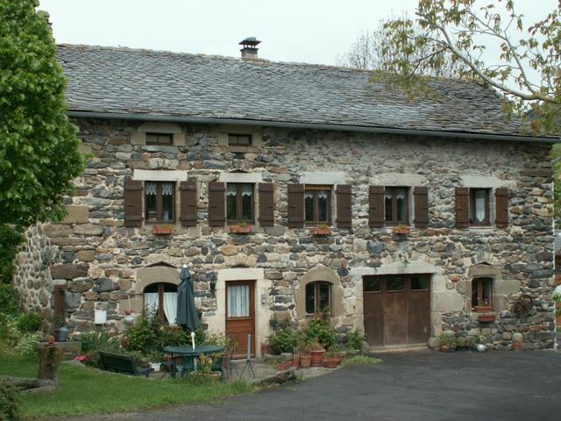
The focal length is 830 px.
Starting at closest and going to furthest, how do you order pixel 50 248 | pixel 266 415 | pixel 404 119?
pixel 266 415
pixel 50 248
pixel 404 119

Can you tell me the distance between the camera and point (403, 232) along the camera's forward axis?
59.1 ft

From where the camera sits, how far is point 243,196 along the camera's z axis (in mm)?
16953

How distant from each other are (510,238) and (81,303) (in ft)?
32.4

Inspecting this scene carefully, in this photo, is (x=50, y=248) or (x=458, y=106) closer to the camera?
(x=50, y=248)

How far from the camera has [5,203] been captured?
10930 mm

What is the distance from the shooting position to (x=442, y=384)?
47.7 feet

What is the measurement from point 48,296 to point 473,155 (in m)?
9.75

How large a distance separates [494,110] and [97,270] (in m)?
10.5

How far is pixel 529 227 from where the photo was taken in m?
19.5

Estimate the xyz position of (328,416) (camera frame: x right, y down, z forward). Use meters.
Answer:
(0.66, 2.85, 11.52)

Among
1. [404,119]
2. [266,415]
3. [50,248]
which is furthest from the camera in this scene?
[404,119]

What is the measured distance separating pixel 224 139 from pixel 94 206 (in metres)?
2.92

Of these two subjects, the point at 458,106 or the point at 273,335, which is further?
the point at 458,106

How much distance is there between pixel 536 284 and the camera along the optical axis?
19547 millimetres

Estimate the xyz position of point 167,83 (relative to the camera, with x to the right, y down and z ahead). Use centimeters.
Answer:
(-240, -270, 1770)

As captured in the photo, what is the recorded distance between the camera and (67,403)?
1145 cm

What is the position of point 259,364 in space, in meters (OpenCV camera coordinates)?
(-0.40, 2.99, 16.12)

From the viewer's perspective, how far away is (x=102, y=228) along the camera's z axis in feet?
51.7

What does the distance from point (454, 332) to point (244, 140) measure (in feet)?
21.2

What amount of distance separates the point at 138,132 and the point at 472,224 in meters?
7.91

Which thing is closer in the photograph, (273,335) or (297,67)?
(273,335)

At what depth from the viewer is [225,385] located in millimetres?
13250
